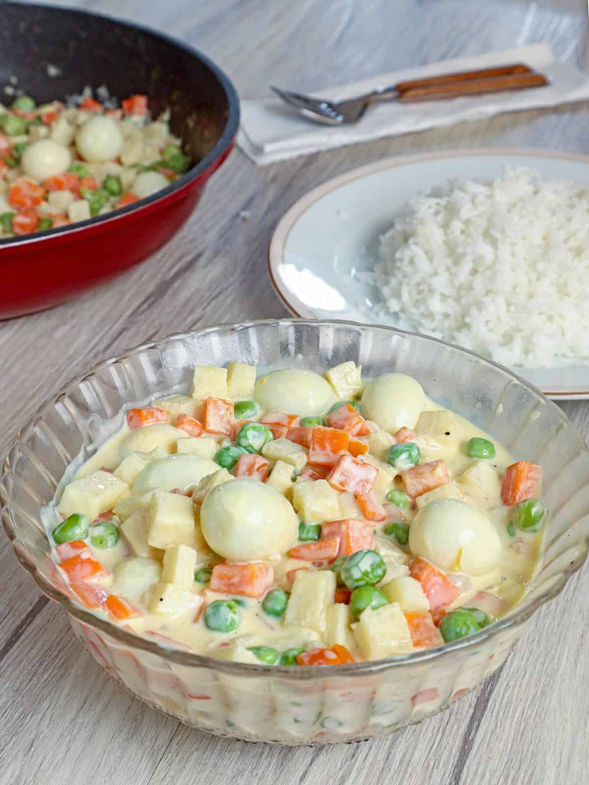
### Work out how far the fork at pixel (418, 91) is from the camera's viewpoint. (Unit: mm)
989

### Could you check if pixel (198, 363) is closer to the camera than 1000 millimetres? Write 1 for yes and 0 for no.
1

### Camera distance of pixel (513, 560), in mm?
596

